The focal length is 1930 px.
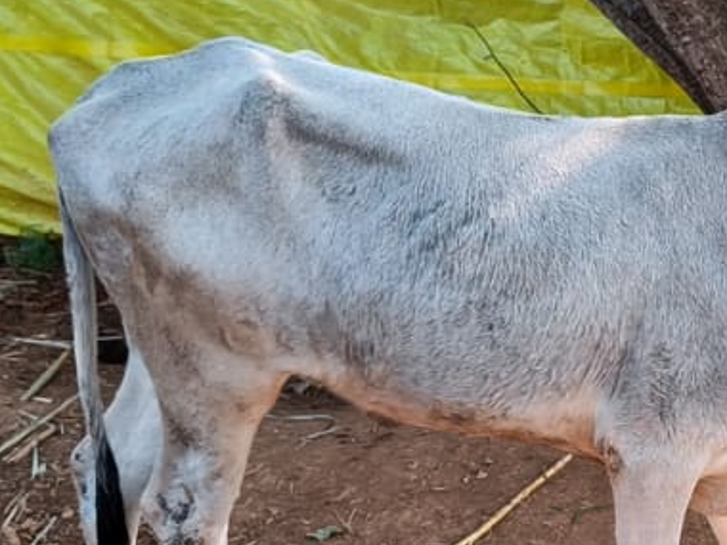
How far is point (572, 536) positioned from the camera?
4.94 meters

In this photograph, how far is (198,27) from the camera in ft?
21.6

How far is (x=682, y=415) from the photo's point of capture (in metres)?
3.66

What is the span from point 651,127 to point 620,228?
11.4 inches

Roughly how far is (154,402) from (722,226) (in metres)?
1.37

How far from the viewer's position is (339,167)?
3848 millimetres

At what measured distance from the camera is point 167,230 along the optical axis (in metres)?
3.88

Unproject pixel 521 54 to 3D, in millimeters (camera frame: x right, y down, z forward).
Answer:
(497, -690, 6123)

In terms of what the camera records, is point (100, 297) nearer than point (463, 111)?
No

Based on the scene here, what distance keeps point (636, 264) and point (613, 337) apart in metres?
0.15

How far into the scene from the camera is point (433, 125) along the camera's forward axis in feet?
12.8

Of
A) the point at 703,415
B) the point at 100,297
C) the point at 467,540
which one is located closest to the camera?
the point at 703,415

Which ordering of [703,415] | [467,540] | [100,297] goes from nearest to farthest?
[703,415] → [467,540] → [100,297]

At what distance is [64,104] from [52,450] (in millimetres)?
1586

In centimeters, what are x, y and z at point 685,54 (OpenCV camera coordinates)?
(76, -52, 455)

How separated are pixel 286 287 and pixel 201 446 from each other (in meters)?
0.42

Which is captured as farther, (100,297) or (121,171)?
(100,297)

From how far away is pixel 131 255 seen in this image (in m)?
3.97

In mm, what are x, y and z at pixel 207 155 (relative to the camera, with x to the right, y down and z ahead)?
(-296, -226, 3851)

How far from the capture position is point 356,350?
3.85 m

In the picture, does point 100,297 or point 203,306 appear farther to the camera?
point 100,297

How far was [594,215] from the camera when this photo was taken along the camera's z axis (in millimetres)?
3753

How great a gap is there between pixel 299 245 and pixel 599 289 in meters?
0.59
